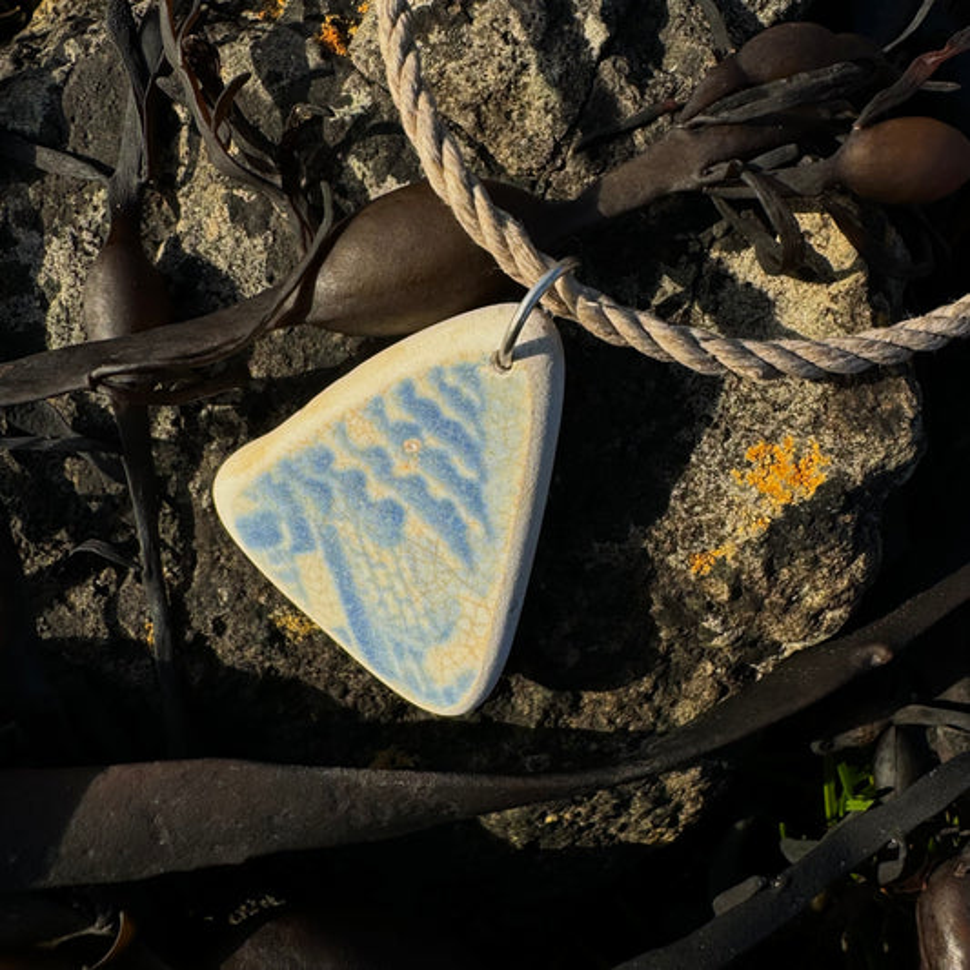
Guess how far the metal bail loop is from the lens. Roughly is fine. 15 cm
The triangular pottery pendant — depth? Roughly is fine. 16 cm
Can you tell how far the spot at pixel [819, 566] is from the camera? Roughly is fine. 17 cm
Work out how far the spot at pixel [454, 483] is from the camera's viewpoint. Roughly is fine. 16 cm
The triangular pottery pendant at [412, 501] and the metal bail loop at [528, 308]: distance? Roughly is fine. 2 cm
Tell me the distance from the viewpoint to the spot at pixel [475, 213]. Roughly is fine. 15 cm
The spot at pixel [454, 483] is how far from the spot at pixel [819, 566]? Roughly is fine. 4 cm
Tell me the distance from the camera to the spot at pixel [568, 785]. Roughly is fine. 17 cm
